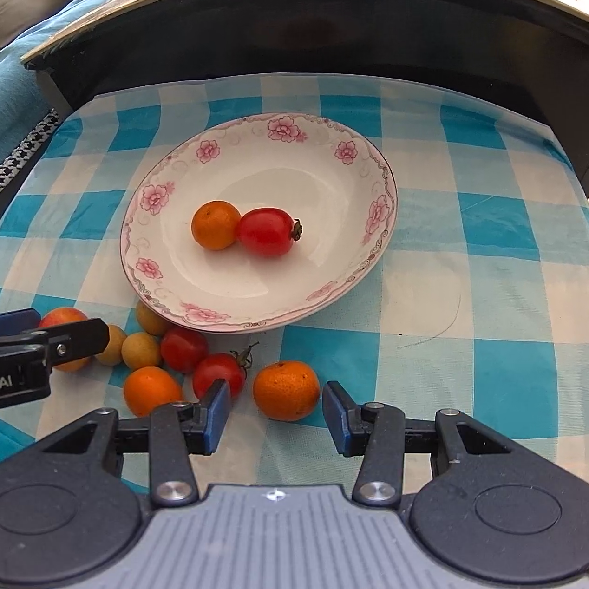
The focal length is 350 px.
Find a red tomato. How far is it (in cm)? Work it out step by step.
Location: (267, 231)
Edge pixels: (243, 216), (291, 246)
Apparent size = sqrt((291 - 243)^2 + (246 - 216)^2) = 57 px
Actual size ≈ 3.5 cm
Distance = focal length * actual size / apparent size = 350 * 3.5 / 57 = 21.5 cm
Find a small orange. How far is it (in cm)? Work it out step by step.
Location: (216, 220)
Edge pixels: (209, 249), (220, 200)
Apparent size = sqrt((220 - 209)^2 + (249 - 200)^2) = 50 px
Actual size ≈ 3.2 cm
Distance = focal length * actual size / apparent size = 350 * 3.2 / 50 = 22.4 cm
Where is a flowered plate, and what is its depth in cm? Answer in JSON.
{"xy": [309, 166], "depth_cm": 24.3}
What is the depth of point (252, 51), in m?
0.249
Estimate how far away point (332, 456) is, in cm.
16.8
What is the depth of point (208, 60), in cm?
26.2
